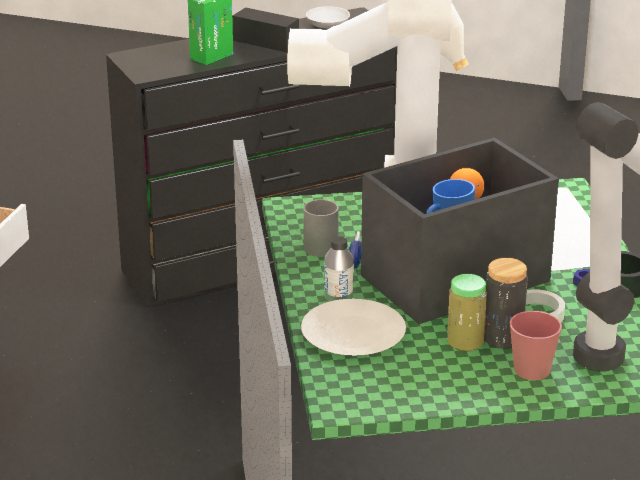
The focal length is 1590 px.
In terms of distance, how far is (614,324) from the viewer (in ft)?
8.904

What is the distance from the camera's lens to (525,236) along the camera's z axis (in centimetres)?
292.8

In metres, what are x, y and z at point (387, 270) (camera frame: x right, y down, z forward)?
(0.125, 0.056, 2.935)

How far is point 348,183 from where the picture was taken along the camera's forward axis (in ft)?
14.216

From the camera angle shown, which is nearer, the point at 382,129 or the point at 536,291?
the point at 536,291

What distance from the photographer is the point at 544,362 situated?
8.894 ft

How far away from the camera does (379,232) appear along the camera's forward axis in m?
2.925

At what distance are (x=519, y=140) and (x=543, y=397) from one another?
8.249 ft

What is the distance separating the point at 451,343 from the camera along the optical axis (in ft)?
9.219

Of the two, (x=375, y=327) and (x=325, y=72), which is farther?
(x=325, y=72)

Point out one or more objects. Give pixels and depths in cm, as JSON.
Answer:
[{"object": "bottle", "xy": [338, 271], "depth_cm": 291.3}, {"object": "plate", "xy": [353, 327], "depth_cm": 286.9}]

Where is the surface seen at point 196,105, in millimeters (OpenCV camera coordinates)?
(-312, -340, 4006)

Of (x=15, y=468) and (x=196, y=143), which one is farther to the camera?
(x=196, y=143)

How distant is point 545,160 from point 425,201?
6.702 feet

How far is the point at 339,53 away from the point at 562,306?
645 mm

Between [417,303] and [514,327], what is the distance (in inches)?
8.22

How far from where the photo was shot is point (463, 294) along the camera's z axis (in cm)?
274.9

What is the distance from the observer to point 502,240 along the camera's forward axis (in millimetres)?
2901
